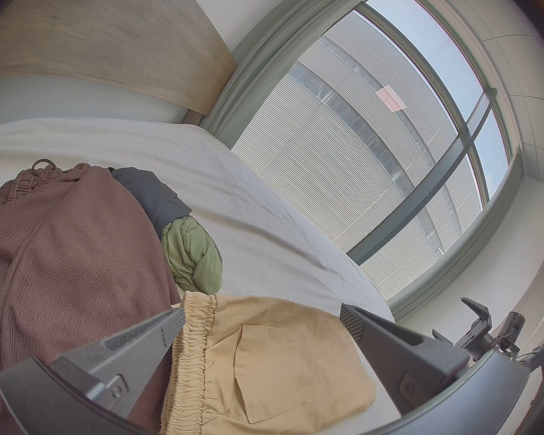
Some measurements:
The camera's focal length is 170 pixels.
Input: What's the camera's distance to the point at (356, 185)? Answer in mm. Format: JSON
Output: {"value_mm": 1203}
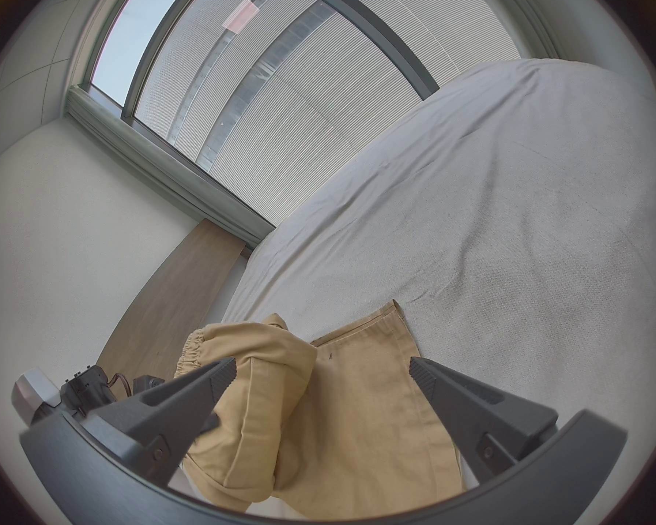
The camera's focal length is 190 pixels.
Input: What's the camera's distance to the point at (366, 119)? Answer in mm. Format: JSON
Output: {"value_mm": 944}
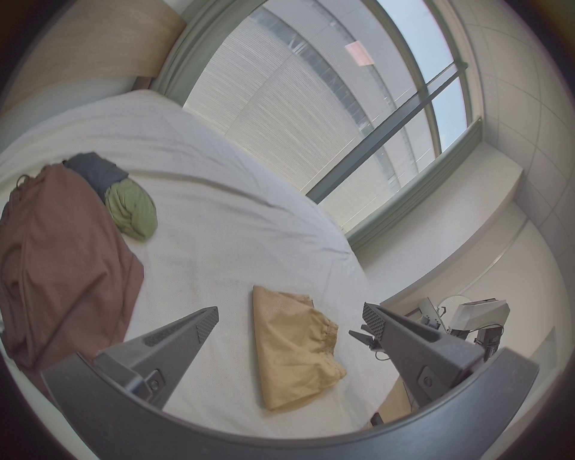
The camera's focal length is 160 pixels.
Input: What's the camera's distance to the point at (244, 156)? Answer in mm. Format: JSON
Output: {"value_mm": 891}
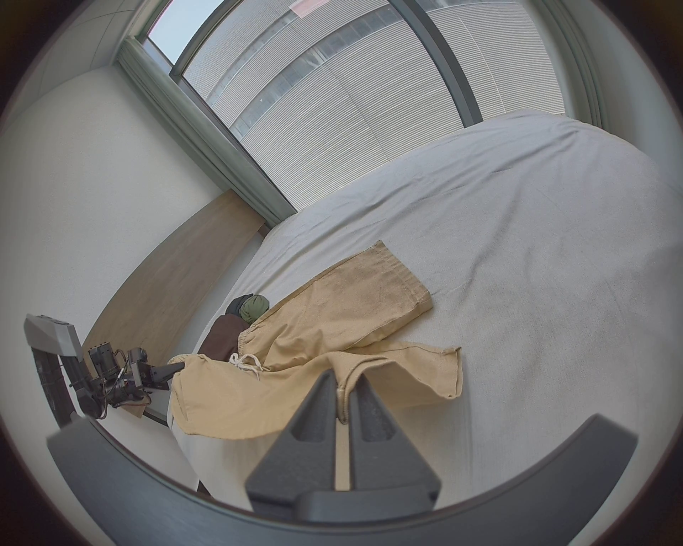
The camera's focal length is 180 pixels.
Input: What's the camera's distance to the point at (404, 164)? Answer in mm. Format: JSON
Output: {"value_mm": 770}
